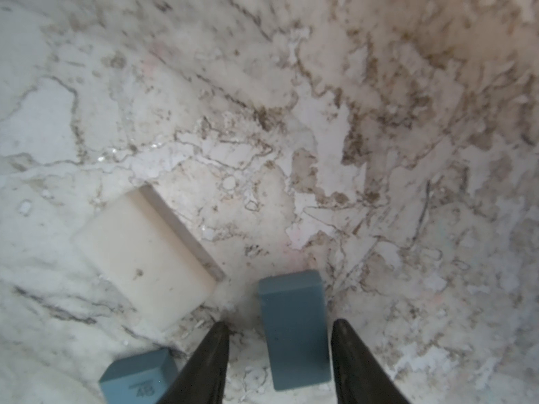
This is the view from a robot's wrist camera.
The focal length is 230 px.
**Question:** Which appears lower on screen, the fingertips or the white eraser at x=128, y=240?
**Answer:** The fingertips.

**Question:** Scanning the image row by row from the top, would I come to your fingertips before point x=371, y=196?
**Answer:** No.

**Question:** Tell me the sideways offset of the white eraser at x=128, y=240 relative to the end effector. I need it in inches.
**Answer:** 2.0 inches to the left.

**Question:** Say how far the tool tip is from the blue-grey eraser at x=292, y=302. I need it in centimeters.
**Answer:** Around 2.0 centimeters.

